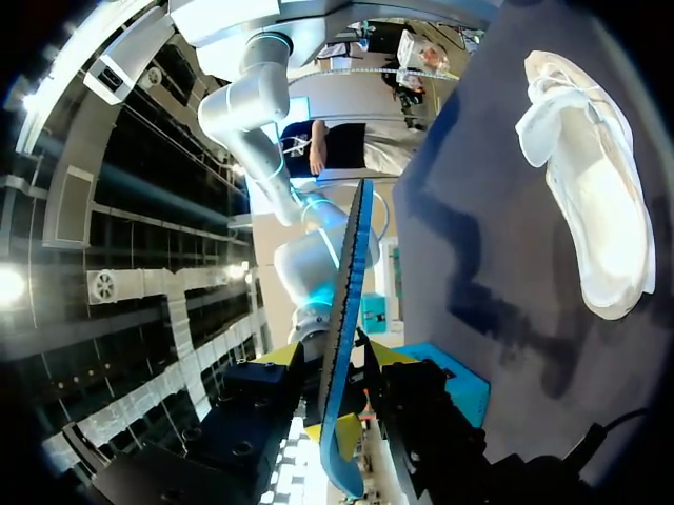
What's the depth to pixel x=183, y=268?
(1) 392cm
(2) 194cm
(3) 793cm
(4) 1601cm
1
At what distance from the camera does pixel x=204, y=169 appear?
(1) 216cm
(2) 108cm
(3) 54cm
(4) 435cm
4
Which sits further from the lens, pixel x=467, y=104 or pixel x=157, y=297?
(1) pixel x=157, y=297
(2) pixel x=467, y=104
1
